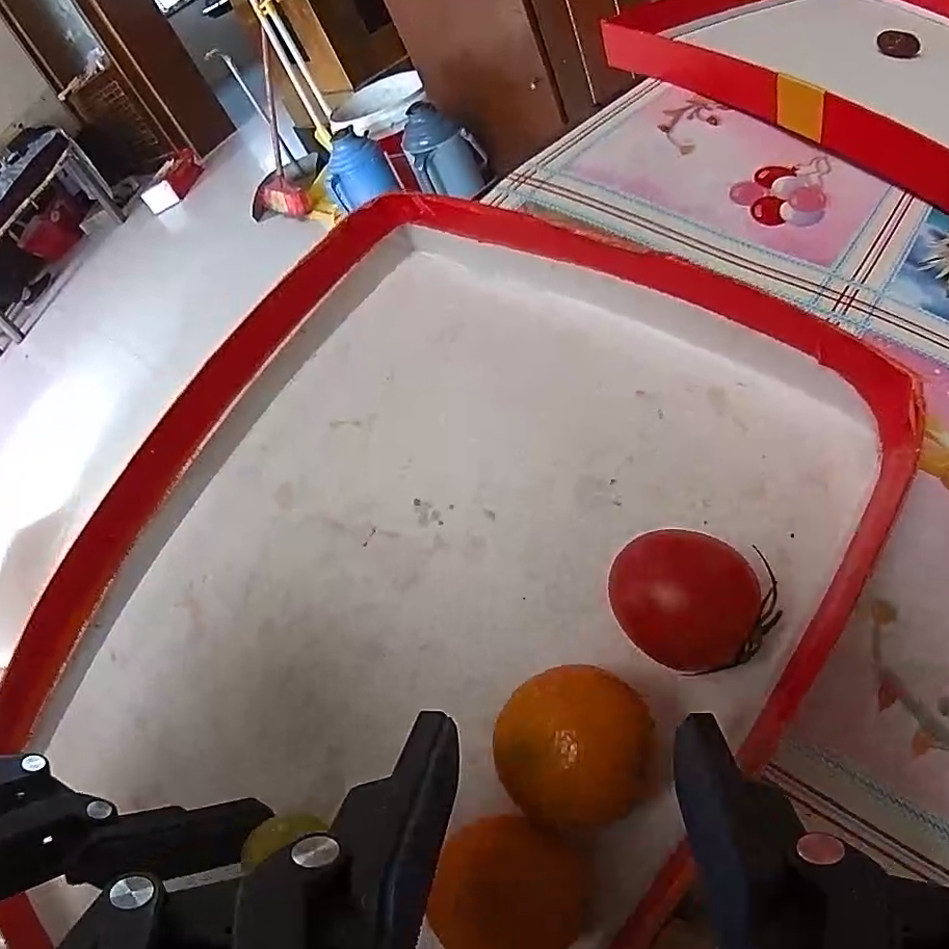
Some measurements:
<question>Can you tell how far the orange located at (x=571, y=738) is from the camera? Use cm. Return JSON.</question>
<answer>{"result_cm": 12.3}</answer>
<question>how wide the orange located at (x=571, y=738) is? Use cm. Return JSON.</question>
<answer>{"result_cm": 3.3}</answer>
